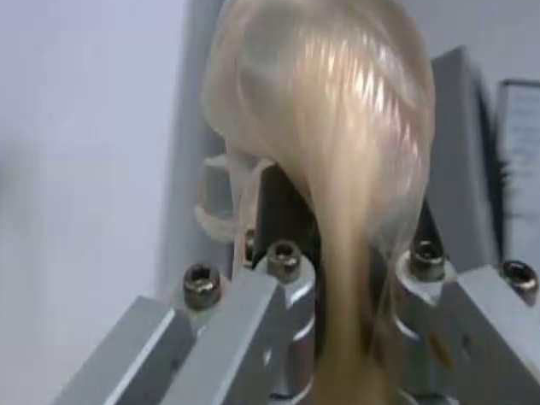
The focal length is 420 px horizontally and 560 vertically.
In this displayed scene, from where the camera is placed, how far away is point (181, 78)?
26.18 inches

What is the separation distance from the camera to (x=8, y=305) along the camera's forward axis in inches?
31.71

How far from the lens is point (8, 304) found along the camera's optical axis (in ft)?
2.638

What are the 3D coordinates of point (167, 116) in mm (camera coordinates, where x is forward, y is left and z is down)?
(688, 167, -107)

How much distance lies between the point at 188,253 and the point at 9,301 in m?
0.365

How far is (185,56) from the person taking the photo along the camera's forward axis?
671 mm

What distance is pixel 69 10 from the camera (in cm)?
74.9

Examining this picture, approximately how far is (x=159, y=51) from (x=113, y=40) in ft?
0.315

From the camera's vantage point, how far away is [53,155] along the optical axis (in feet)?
2.509

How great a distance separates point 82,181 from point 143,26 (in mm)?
231

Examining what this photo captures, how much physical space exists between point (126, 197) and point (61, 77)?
0.695ft

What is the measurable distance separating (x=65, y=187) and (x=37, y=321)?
0.191m

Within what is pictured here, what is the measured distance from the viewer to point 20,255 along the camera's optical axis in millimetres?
790

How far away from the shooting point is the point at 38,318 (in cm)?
78.3

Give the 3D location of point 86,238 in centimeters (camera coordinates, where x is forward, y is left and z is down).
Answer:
(74.8, 31.8, 4.6)

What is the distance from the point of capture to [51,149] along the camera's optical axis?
76.5 cm

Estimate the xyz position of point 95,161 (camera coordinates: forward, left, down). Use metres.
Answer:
(0.740, 0.303, -0.056)
